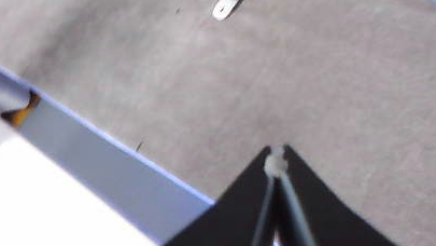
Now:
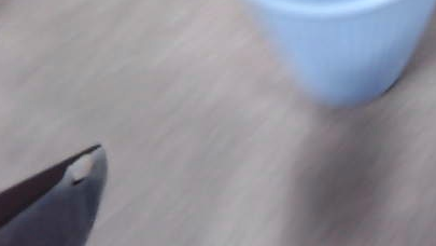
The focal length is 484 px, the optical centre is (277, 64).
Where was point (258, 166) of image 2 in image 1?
[407, 42]
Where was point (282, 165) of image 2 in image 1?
[420, 40]
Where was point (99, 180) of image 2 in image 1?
on the gripper
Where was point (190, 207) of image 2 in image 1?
[370, 63]
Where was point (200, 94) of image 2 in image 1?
[371, 10]
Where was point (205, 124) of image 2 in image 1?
[375, 24]
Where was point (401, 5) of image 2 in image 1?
out of view
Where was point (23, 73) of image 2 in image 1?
[271, 8]
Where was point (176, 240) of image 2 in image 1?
[363, 78]
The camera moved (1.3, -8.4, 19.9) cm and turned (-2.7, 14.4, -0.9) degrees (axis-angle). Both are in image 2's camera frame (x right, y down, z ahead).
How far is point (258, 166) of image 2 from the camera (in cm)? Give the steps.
Same point in image 1: (407, 42)
Lens distortion: small
Without the rotation = (407, 42) rotated by (2.7, -14.4, 0.9) degrees = (283, 21)
Disparity in y = 21 - 166 = -145 px
Pixels from centre = 21 - 64 = -43 px
Depth = (focal length * move down - pixels from centre * move ahead) / disparity = (484 * (-8.4) - (-43) * 19.9) / (-145) = (-4065.6 - (-855.7)) / (-145) = -3209.9 / (-145) = 22.1 cm
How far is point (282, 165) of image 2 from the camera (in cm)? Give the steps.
Same point in image 1: (420, 40)
Lens distortion: small
Without the rotation = (420, 40) rotated by (2.7, -14.4, 0.9) degrees = (295, 20)
Disparity in y = 20 - 165 = -145 px
Pixels from centre = 20 - 64 = -44 px
Depth = (focal length * move down - pixels from centre * move ahead) / disparity = (484 * (-8.4) - (-44) * 19.9) / (-145) = (-4065.6 - (-875.6)) / (-145) = -3190 / (-145) = 22.0 cm
